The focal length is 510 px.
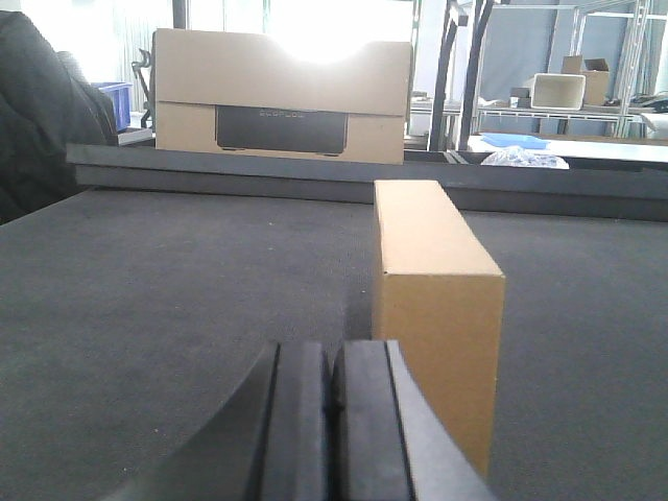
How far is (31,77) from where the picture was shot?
39.82 inches

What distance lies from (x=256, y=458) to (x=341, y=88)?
35.63 inches

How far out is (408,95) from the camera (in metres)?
0.932

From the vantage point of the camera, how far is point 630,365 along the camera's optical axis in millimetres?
439

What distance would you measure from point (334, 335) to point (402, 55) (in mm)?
612

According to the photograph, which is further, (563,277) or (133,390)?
(563,277)

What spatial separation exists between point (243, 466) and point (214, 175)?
0.921 metres

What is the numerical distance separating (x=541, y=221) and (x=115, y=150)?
2.527ft

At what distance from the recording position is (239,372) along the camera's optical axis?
0.410m

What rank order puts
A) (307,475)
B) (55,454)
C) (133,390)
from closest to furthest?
(307,475) → (55,454) → (133,390)

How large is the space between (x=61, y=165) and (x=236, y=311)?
2.419 ft

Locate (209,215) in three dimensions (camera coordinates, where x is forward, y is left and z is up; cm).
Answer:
(84.5, 18.5, 2.1)

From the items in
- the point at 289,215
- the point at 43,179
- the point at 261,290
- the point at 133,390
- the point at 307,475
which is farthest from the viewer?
the point at 43,179

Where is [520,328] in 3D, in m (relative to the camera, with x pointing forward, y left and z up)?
(0.498, -0.191, -0.096)

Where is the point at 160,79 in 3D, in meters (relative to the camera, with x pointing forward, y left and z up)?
(0.945, 0.296, 0.272)

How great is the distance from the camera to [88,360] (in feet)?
1.381

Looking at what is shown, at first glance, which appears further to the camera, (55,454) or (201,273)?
(201,273)

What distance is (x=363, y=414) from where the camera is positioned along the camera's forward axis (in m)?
0.086

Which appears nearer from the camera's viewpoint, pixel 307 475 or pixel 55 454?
pixel 307 475

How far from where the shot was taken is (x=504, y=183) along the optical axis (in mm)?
931

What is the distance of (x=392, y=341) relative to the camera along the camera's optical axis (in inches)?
4.33

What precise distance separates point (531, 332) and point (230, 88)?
2.237 feet

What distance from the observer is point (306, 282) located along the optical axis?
58.7 centimetres
